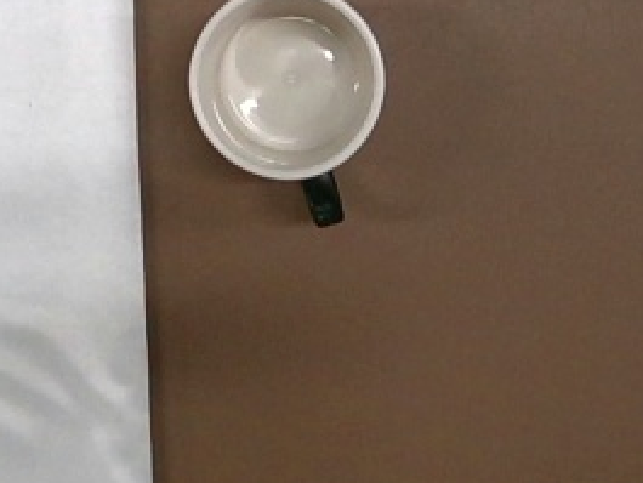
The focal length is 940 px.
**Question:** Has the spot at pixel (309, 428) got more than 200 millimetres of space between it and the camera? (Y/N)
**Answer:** Y

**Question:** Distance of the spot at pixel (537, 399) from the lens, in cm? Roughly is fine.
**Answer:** 56 centimetres

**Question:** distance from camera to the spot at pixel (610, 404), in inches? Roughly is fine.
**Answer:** 22 inches

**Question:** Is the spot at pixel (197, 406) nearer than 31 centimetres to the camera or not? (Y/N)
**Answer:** N

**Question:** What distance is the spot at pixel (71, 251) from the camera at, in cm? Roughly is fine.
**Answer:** 55 centimetres

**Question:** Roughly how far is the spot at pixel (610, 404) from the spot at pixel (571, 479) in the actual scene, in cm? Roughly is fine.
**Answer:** 5 centimetres

